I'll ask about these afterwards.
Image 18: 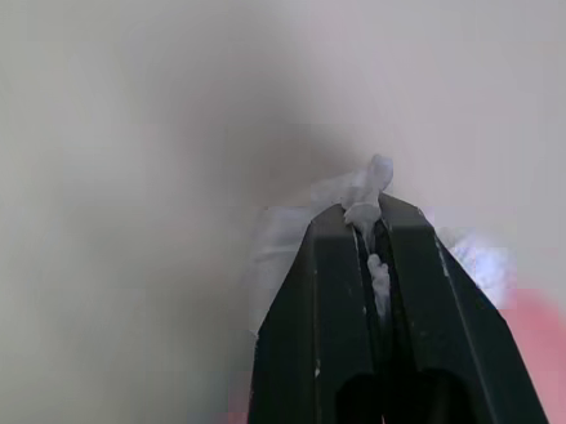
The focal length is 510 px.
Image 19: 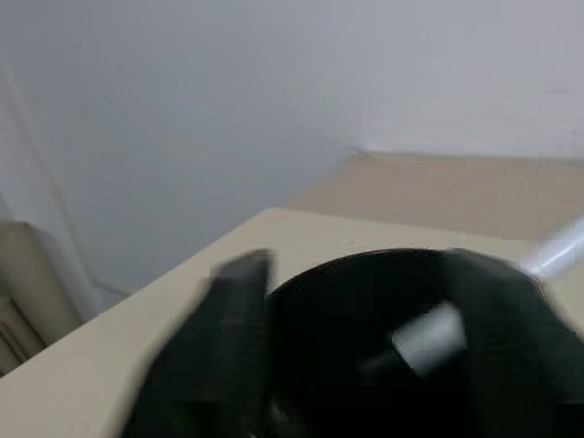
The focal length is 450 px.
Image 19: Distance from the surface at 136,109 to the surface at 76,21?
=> Approx. 0.191 m.
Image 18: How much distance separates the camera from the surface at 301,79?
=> Approx. 0.206 m.
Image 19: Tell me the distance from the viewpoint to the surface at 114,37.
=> Approx. 0.831 m.
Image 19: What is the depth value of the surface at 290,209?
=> Approx. 0.535 m.
